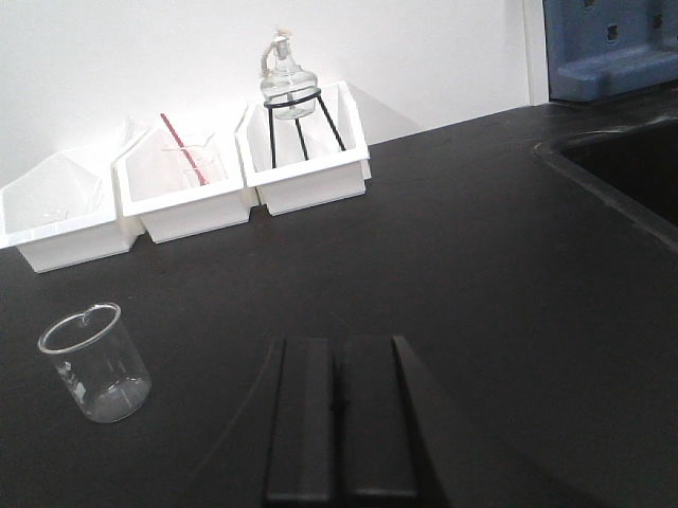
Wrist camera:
If I'm looking through this camera, how far away is pixel (267, 293)? 49.9 centimetres
How far off is pixel (499, 162) from pixel (51, 26)? 65.1 centimetres
Could you check if pixel (281, 484) is closer to the camera than 20 centimetres? Yes
distance from camera to pixel (671, 29)? 78.7 centimetres
